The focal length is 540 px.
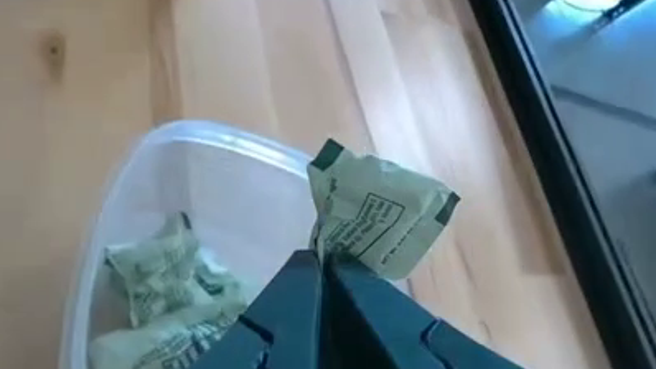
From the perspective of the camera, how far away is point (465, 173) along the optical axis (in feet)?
0.965

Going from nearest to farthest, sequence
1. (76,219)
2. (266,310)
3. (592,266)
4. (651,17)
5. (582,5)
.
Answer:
(266,310) < (76,219) < (592,266) < (582,5) < (651,17)

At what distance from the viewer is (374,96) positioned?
0.279 metres

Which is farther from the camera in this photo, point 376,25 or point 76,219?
point 376,25

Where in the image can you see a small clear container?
(114, 251)

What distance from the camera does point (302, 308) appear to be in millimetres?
79

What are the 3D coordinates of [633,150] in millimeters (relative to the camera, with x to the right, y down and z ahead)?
(1450, -160, 2678)

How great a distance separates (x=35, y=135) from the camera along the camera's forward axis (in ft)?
0.543

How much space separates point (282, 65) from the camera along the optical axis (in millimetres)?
249

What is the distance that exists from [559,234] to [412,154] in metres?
0.110

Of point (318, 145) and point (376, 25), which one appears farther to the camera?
point (376, 25)

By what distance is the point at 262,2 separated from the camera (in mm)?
262

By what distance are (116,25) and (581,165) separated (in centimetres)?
27.0

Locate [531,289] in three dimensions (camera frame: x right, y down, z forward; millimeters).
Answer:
(103, 53, 281)

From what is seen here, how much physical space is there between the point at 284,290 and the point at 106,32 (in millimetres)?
158

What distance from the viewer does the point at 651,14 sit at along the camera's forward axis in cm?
378.2

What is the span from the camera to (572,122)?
245.4cm
